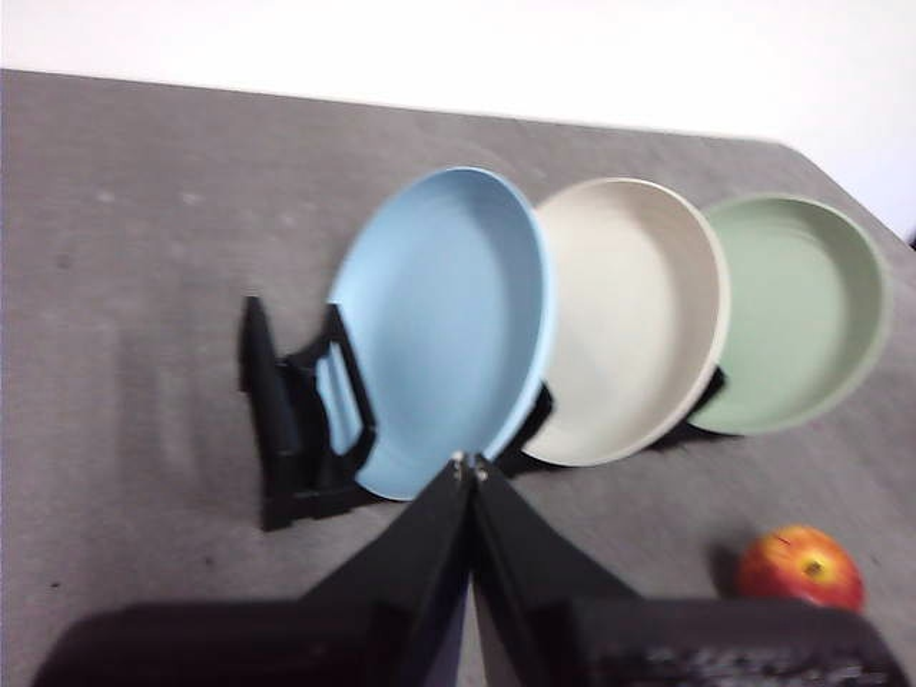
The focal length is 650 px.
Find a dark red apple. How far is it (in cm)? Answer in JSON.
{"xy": [802, 568], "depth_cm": 40.2}
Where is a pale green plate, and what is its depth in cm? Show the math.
Pixel: (795, 307)
Edge pixels: (783, 428), (802, 199)
Size in the image = √((802 - 783)² + (428 - 199)²) = 230 px
Real size ≈ 18.4 cm
Distance = focal length · real size / size in the image = 650 · 18.4 / 230 = 52.0 cm
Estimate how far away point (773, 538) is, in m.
0.418
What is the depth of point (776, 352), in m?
0.503
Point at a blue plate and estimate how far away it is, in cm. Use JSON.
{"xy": [447, 327], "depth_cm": 40.4}
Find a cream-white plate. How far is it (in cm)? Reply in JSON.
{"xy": [630, 317], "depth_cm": 44.8}
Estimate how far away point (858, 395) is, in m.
0.653
